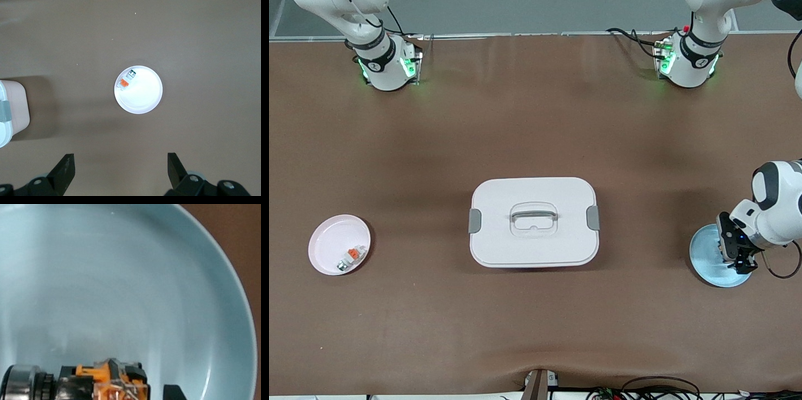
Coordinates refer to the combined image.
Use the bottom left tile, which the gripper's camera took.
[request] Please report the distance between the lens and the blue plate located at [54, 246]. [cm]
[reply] Depth: 15.2 cm.
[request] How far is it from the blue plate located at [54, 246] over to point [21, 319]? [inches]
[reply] About 1.6 in.
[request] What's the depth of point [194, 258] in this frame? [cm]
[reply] Around 15.4 cm.
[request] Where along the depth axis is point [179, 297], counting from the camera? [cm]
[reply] 16.2 cm.
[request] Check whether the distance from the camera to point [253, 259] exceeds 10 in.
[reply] Nope.
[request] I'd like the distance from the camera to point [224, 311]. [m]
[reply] Somewhere near 0.159 m.
